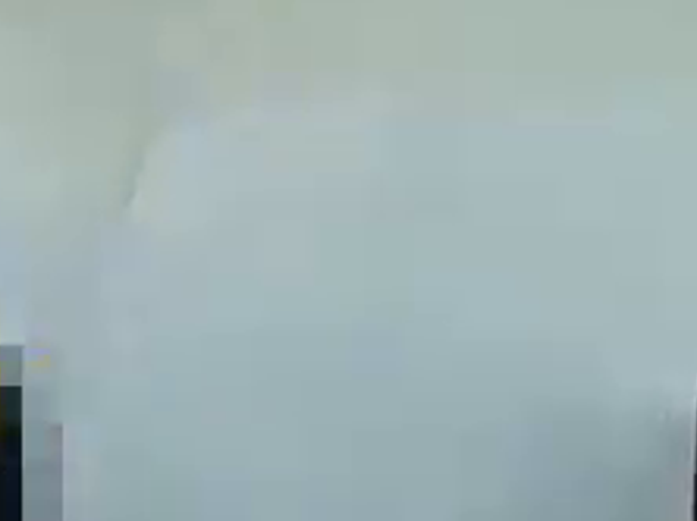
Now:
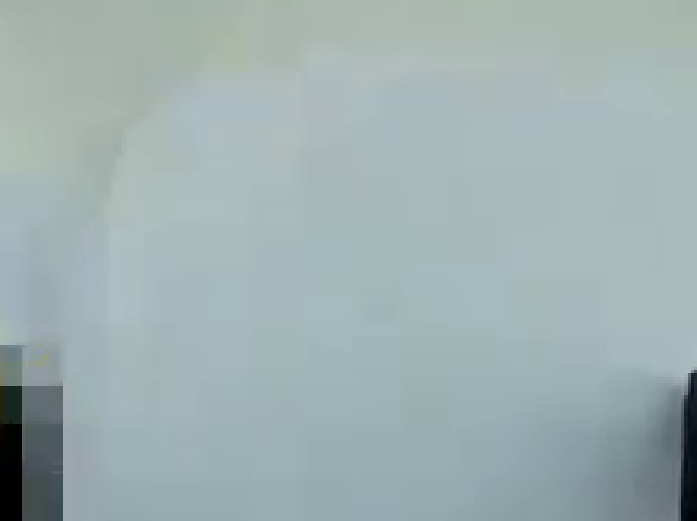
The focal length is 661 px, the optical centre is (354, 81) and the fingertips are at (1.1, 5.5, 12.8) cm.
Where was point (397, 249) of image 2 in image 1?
[412, 273]
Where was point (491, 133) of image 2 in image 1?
[500, 165]
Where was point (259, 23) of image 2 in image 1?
[274, 43]
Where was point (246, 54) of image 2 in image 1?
[262, 74]
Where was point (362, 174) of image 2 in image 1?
[376, 199]
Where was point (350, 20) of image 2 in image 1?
[364, 45]
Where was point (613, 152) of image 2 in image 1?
[616, 190]
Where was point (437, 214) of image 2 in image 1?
[450, 241]
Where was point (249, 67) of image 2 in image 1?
[266, 87]
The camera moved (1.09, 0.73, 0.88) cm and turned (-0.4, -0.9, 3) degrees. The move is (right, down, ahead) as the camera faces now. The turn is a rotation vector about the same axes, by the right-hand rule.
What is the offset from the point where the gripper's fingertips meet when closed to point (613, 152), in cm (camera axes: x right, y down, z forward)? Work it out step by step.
Same point in image 1: (616, 190)
Lens distortion: too large to triangulate
Depth by eye ≈ 18.4 cm
Right of the camera ≈ 7.7 cm
Down from the camera ≈ 2.1 cm
Offset = (right, down, depth) - fingertips = (7.7, 2.1, 18.4) - (1.1, 5.5, 12.8) = (6.6, -3.4, 5.6) cm
Is that point where the fingertips would close? no
